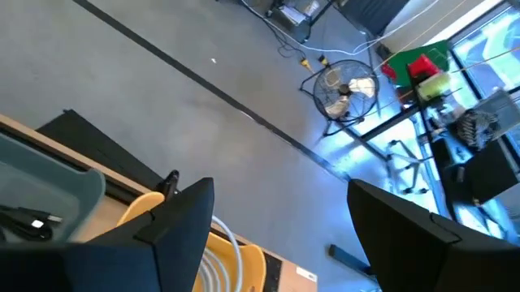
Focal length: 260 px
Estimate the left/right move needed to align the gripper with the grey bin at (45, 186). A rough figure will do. 28 centimeters left
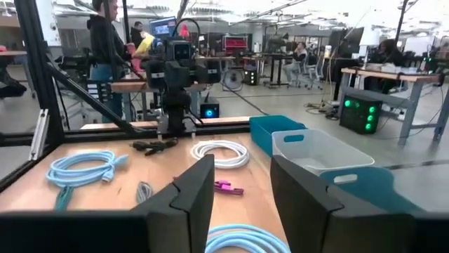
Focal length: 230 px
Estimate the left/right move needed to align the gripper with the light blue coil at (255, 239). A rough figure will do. 4 centimeters right
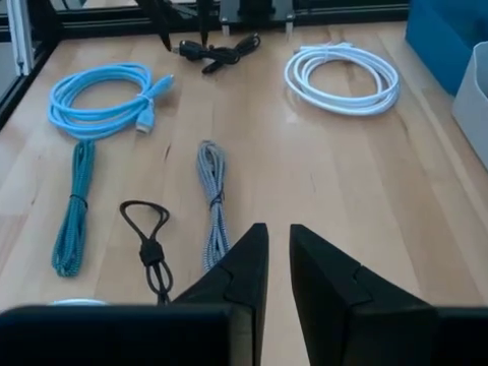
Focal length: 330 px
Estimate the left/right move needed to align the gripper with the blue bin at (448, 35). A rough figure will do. 24 centimeters right
